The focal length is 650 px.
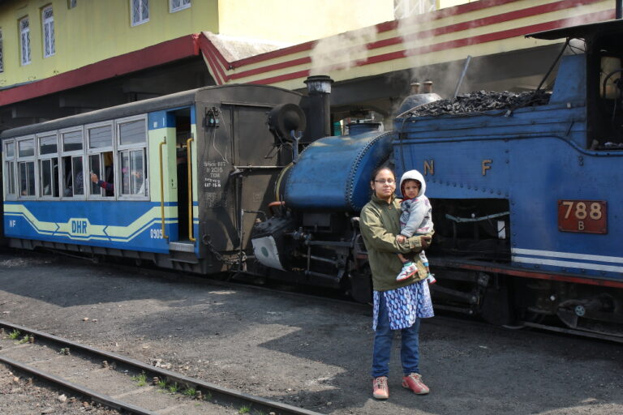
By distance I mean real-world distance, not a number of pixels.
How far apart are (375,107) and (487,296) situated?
1029 centimetres

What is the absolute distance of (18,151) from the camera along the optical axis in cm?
1364

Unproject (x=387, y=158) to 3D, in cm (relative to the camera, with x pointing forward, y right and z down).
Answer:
(767, 89, -58)

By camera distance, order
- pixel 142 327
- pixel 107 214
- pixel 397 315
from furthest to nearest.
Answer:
1. pixel 107 214
2. pixel 142 327
3. pixel 397 315

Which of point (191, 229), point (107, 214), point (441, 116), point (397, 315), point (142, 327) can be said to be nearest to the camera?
point (397, 315)

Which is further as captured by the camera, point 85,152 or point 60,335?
point 85,152

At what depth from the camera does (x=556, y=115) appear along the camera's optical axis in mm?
5434

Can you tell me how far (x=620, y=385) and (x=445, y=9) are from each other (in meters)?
7.83

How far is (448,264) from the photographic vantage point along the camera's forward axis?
623 centimetres

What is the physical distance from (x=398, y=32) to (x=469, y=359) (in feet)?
25.0

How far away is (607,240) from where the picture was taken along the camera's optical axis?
202 inches

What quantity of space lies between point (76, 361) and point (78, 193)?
229 inches

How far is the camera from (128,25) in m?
19.1

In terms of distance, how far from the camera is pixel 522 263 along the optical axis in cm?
571

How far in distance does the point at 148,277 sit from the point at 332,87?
19.3ft

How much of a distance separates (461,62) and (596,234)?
637cm

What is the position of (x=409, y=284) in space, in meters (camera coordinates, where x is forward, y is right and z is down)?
(4.75, 0.71, 0.56)

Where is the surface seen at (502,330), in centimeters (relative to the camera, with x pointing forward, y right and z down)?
(641, 187, 120)

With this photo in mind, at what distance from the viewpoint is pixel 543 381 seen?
197 inches

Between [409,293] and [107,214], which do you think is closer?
[409,293]

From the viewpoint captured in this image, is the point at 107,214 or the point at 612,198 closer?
the point at 612,198

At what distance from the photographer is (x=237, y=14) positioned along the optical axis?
53.2 ft

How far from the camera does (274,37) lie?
17375 millimetres
